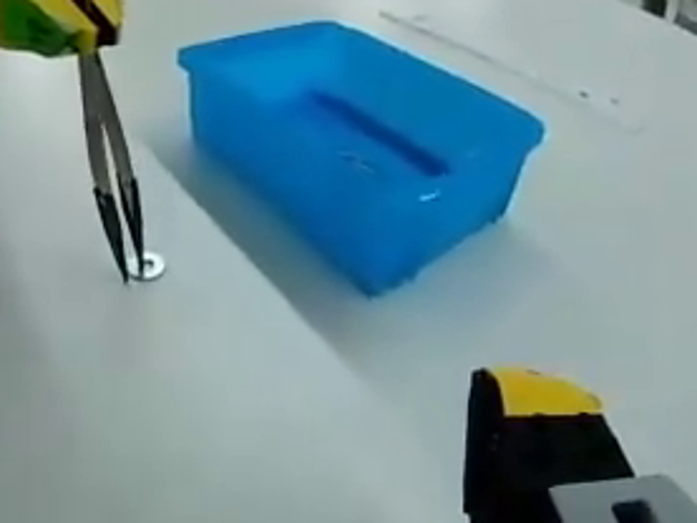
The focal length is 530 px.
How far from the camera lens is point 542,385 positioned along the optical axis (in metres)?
0.109

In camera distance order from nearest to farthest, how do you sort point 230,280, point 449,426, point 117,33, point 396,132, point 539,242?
point 117,33
point 449,426
point 230,280
point 539,242
point 396,132

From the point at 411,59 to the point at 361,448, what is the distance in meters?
0.219

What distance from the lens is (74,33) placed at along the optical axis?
124 mm

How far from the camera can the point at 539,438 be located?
9.1cm

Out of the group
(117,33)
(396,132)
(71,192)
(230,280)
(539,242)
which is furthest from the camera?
(396,132)

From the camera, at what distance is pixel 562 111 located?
1.296 feet

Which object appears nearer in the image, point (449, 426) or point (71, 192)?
point (449, 426)

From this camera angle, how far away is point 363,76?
0.324 m

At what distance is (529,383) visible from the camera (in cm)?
11.1

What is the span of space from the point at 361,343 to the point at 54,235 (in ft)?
0.471

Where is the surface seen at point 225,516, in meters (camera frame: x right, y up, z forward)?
(-0.030, -0.079, 0.146)

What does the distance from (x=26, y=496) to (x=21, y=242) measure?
4.90 inches

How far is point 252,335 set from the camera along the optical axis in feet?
0.653

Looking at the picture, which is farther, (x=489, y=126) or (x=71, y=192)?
(x=489, y=126)

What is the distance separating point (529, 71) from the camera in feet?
1.476

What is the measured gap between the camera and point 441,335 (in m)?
0.215

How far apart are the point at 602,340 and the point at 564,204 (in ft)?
0.333

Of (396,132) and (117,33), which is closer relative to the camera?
(117,33)

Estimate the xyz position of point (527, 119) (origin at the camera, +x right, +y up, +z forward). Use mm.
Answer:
(93, 64, 253)

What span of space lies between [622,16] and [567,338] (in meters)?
0.737

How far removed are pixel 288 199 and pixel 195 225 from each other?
1.76 inches

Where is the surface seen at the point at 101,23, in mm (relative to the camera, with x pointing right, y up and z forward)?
(-71, 69, 132)
